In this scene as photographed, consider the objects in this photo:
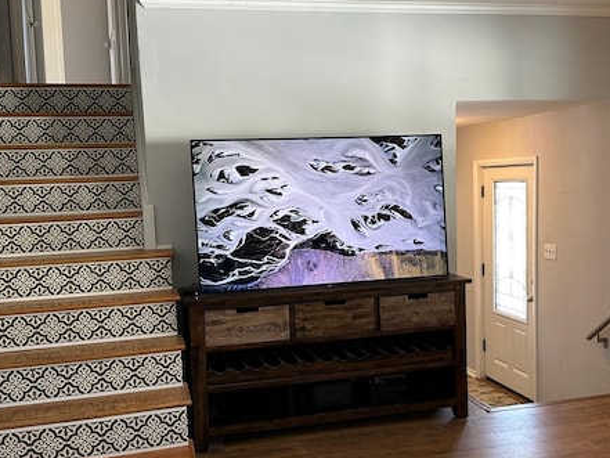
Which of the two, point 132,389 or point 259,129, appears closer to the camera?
point 132,389

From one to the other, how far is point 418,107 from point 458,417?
1839mm

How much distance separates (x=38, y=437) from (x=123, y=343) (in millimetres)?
574

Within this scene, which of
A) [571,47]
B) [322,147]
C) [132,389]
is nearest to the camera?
[132,389]

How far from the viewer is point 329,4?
13.4 ft

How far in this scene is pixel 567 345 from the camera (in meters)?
5.24

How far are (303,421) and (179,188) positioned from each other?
4.72 feet

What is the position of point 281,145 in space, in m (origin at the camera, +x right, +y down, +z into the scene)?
(-0.12, -0.44, 3.81)

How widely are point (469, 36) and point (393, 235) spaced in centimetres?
139

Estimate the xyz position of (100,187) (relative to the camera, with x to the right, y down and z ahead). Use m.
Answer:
(-1.17, -0.24, 4.10)

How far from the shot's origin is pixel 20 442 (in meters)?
2.92

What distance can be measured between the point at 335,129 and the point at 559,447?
2.11 m

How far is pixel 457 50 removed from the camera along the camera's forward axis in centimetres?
436

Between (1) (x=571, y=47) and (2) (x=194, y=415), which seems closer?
(2) (x=194, y=415)

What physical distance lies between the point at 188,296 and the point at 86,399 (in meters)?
0.70

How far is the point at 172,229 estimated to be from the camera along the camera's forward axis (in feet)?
13.1

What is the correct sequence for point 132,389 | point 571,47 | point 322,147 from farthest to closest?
point 571,47, point 322,147, point 132,389

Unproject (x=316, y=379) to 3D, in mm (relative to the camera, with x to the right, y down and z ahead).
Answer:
(58, 793, 3727)

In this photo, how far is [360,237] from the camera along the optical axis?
3883 mm

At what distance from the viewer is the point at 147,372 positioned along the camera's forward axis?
324 cm

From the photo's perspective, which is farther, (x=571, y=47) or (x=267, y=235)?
(x=571, y=47)

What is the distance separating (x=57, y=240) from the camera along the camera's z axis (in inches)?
151

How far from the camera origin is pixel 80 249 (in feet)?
12.7
